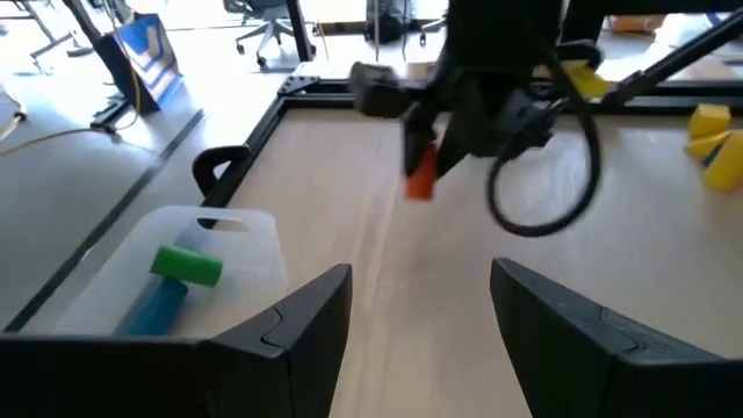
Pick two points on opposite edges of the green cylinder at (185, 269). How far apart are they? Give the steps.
Physical span ≈ 2.9 cm
Edge pixels: (183, 280), (191, 251)
Span in pixels = √((191 − 183)² + (280 − 251)²) = 30 px
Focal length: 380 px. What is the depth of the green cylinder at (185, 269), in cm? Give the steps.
Depth = focal length × physical span / span in pixels = 380 × 2.9 / 30 = 36.7 cm
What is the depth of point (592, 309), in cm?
7.2
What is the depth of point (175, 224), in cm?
37.1
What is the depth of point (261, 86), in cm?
258.0
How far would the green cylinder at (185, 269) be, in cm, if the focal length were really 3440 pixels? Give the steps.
Depth = focal length × physical span / span in pixels = 3440 × 2.9 / 30 = 332.5 cm
